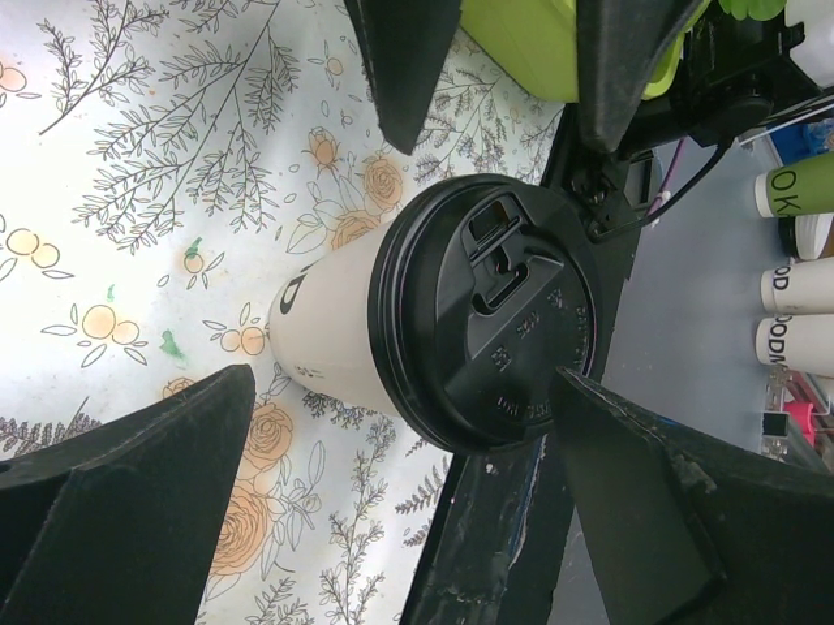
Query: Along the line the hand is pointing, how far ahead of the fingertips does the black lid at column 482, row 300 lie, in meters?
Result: 0.016
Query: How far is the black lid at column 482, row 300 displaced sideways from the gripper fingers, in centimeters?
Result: right 2.3
